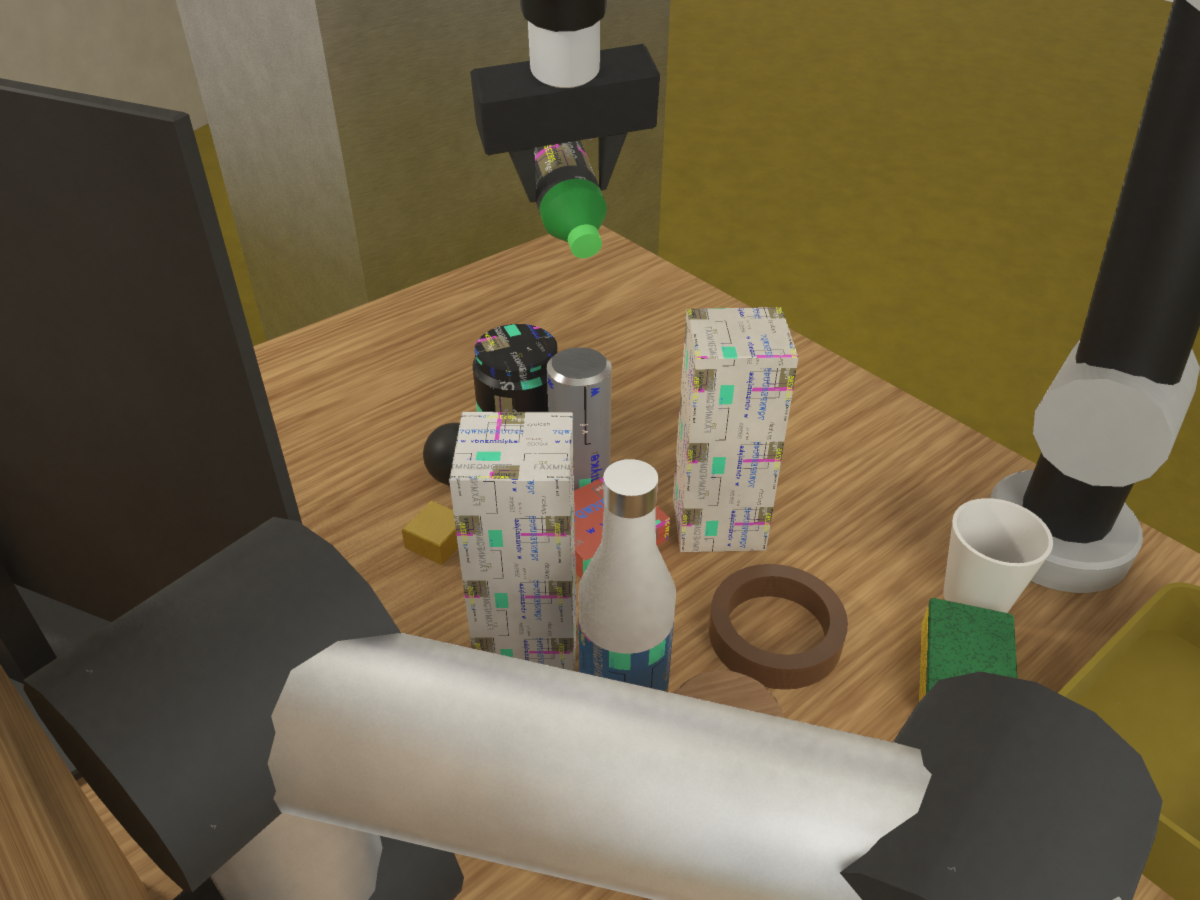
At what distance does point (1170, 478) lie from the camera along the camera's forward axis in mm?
1796

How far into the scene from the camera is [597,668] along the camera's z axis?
59.2 cm

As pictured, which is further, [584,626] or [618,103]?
[618,103]

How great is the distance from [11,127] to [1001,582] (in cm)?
65.8

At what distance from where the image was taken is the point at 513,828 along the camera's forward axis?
1.059ft

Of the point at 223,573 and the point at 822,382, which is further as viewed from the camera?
the point at 822,382

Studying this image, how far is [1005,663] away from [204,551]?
535mm

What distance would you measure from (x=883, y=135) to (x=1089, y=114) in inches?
30.11

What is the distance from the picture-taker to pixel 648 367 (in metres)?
1.001

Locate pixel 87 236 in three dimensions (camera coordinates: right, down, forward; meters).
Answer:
(-0.212, -0.088, 0.393)

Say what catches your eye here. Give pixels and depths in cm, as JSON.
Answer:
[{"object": "box", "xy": [731, 426], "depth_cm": 70.9}]

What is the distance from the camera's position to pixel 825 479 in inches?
34.12

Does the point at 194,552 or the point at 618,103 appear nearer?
the point at 194,552

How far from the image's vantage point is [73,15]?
8.487ft

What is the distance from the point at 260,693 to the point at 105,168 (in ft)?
0.685

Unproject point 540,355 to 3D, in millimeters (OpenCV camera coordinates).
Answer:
(-51, -82, 820)

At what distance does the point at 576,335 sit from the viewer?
1047 millimetres

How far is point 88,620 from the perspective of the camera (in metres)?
0.725
